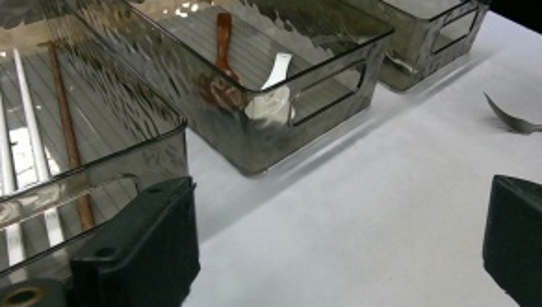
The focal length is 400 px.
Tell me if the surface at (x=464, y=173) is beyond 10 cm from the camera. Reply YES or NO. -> YES
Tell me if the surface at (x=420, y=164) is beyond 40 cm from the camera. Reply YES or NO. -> NO
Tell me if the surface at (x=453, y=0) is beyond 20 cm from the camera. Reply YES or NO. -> YES
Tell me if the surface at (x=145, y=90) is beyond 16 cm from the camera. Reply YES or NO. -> YES
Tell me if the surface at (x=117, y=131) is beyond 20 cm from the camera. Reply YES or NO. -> YES
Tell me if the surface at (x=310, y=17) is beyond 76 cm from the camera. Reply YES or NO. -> NO
